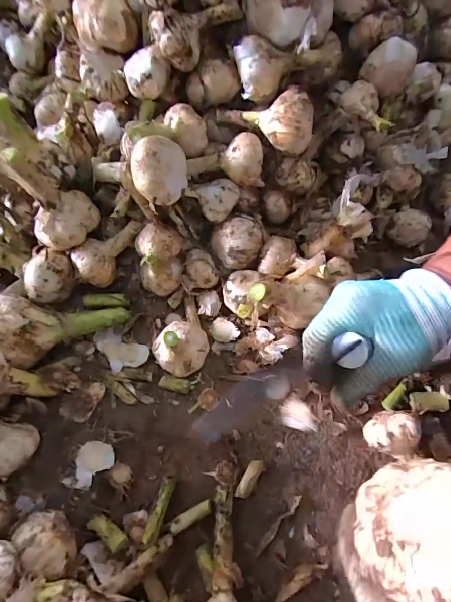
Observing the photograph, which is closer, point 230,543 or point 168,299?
point 230,543

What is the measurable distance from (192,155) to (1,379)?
0.921 feet

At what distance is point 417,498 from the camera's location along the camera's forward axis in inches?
6.91

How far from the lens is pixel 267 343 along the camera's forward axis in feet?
1.27

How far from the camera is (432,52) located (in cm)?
49.4

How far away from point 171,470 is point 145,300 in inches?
7.36

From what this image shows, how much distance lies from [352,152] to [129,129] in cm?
24.0

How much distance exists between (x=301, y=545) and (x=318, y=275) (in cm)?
26.5

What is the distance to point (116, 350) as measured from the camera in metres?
0.40

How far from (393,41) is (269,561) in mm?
527

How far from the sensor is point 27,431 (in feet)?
1.10

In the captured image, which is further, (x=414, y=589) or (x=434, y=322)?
(x=434, y=322)

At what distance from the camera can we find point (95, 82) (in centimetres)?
36.8

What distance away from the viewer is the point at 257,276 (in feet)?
1.30

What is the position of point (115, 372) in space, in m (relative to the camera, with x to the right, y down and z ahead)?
(-0.119, 0.078, 0.391)

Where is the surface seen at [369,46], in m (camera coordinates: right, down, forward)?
(0.152, -0.268, 0.389)

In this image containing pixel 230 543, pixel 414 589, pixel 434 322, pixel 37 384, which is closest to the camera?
pixel 414 589

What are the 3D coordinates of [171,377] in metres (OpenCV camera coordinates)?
(-0.058, 0.082, 0.384)

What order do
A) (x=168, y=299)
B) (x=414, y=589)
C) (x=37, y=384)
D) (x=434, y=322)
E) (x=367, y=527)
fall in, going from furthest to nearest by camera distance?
(x=168, y=299)
(x=37, y=384)
(x=434, y=322)
(x=367, y=527)
(x=414, y=589)

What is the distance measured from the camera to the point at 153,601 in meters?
0.32

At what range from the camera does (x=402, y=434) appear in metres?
0.34

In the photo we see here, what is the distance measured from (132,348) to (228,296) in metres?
0.12

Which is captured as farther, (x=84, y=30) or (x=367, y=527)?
(x=84, y=30)
